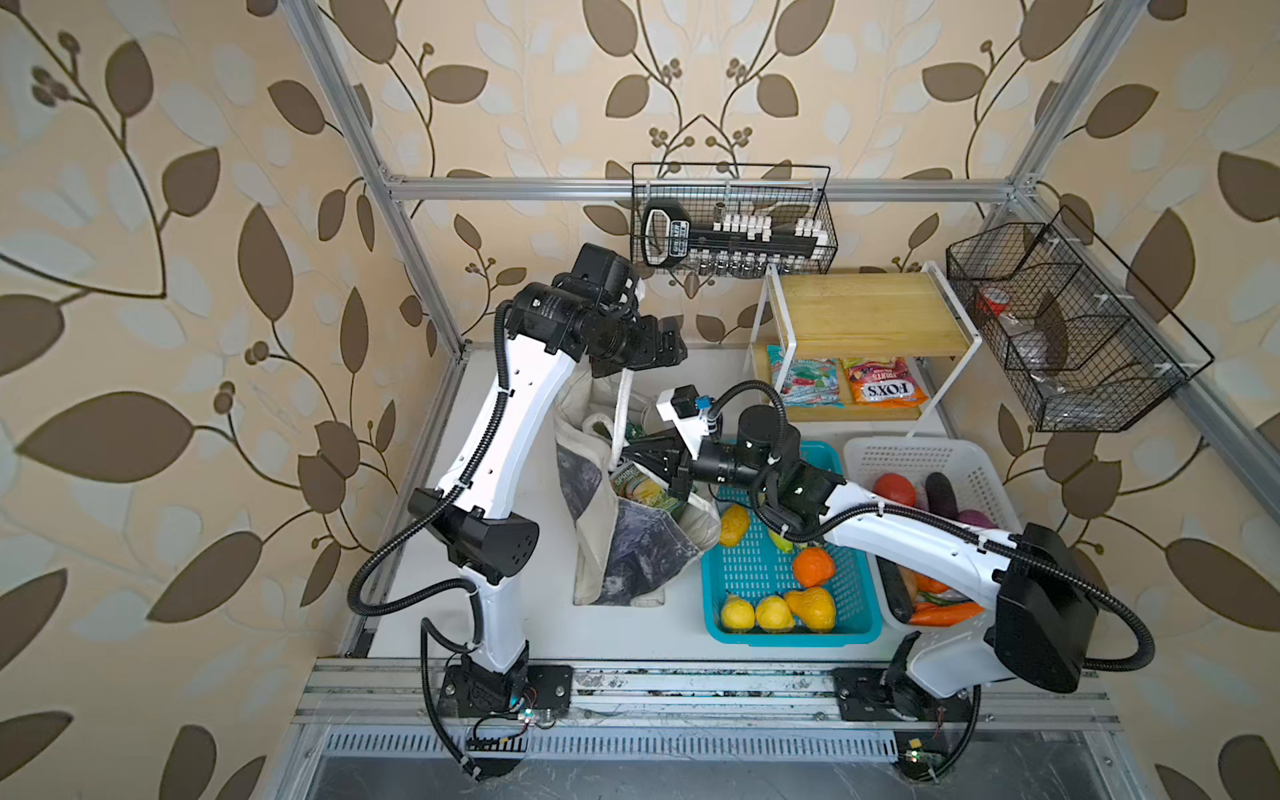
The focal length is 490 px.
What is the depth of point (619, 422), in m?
0.651
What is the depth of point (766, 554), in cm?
90.0
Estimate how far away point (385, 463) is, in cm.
97.6
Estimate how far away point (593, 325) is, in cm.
52.5
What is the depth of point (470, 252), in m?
1.057
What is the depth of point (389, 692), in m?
0.771
